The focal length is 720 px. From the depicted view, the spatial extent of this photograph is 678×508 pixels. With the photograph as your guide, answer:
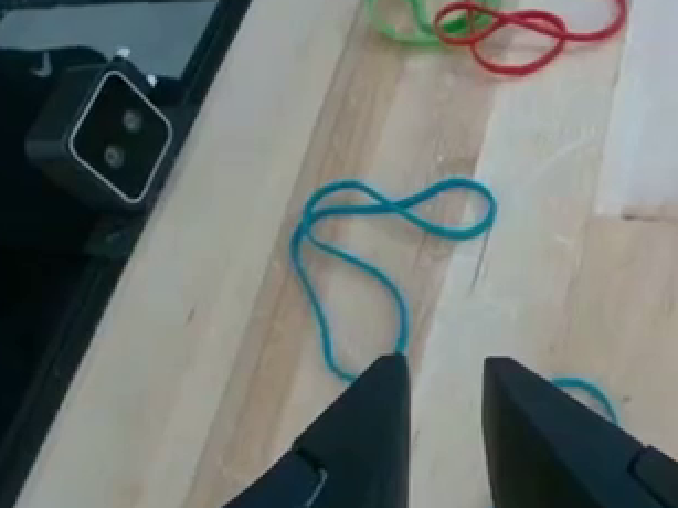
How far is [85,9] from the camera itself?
2.08 meters

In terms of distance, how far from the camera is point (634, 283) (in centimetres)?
22.8

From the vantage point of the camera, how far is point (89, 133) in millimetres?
290

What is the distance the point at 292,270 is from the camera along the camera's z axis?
28.0 cm

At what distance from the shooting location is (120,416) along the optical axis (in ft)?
0.91

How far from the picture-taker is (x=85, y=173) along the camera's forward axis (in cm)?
29.0

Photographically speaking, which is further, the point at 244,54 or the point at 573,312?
the point at 244,54

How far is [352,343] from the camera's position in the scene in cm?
25.5

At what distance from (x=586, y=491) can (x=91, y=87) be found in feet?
0.89

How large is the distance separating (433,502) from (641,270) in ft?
0.33

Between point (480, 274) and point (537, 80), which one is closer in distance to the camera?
point (480, 274)

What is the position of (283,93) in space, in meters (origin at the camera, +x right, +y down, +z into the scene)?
(-0.024, -0.072, 0.331)

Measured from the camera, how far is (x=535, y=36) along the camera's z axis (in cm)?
29.4

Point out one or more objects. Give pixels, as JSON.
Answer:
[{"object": "blue band", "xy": [376, 266]}]

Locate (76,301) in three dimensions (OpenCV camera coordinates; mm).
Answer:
(-110, 20, 312)

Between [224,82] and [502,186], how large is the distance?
15.2 cm

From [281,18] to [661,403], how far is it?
25.1 cm

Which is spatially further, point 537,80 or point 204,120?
point 204,120
